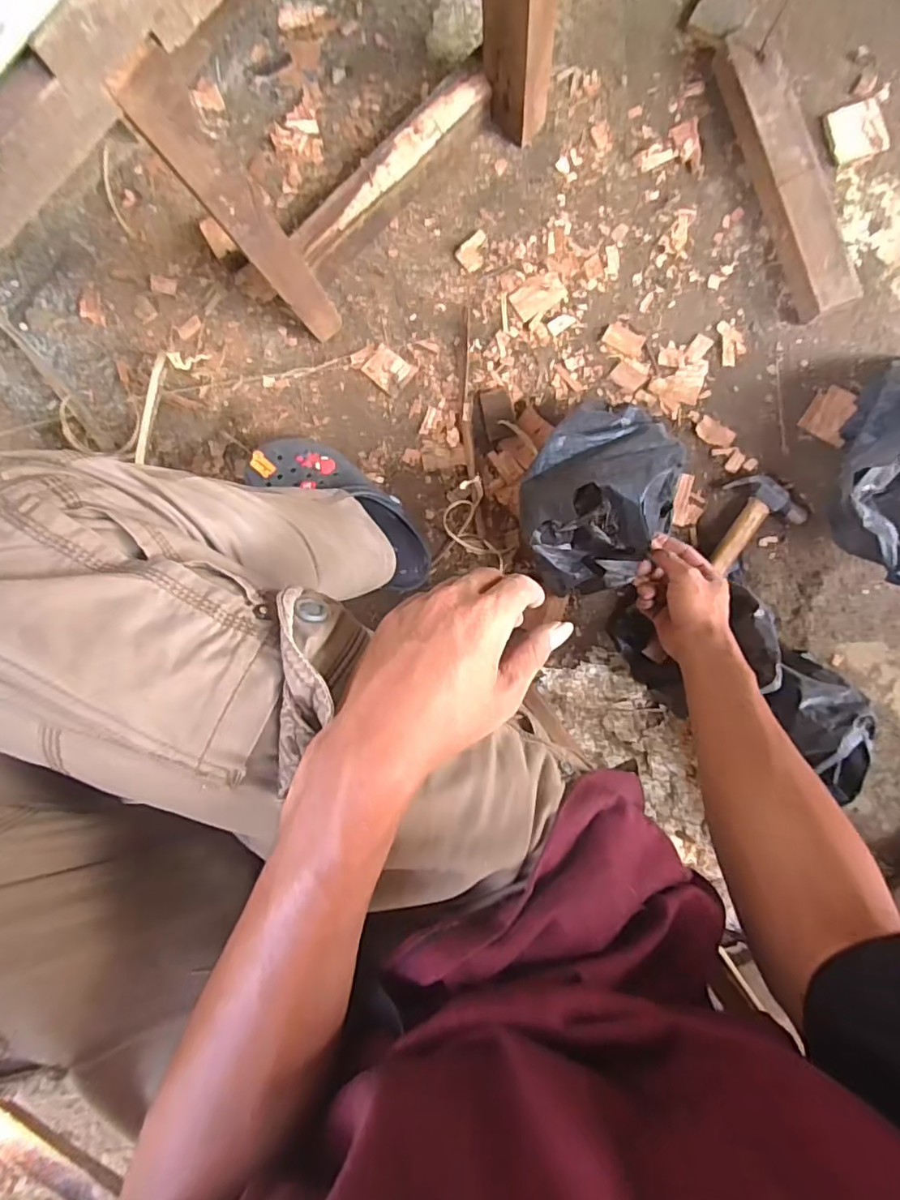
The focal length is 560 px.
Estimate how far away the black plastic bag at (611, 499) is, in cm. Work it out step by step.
Edges: (596, 402), (596, 593)
Real size ≈ 20.8 cm
Size in the image = 593 − 402 = 191 px
Depth = focal length × real size ÷ size in the image = 560 × 20.8 ÷ 191 = 61.0 cm
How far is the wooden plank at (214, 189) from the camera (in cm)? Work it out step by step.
Edges: (132, 60), (319, 342)
Real size ≈ 30.7 cm
Size in the image = √((319 − 132)² + (342 − 60)²) = 338 px
Depth = focal length × real size ÷ size in the image = 560 × 30.7 ÷ 338 = 50.9 cm
